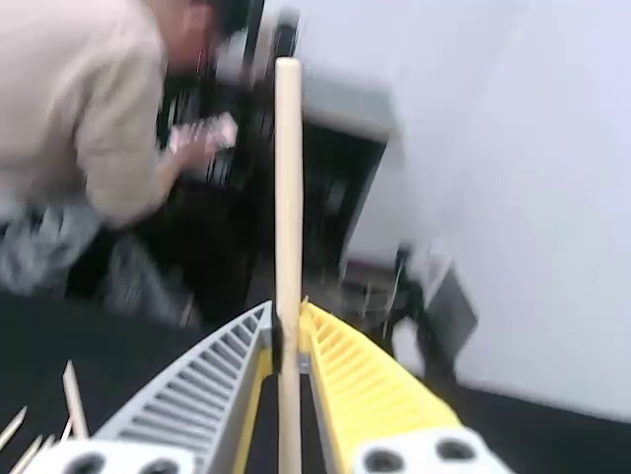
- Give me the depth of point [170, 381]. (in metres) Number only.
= 0.092
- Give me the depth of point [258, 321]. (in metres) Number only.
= 0.119
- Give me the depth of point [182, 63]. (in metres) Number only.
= 0.814
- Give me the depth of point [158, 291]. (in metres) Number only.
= 0.951
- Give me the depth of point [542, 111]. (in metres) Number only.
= 1.168
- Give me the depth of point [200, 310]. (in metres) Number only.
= 1.170
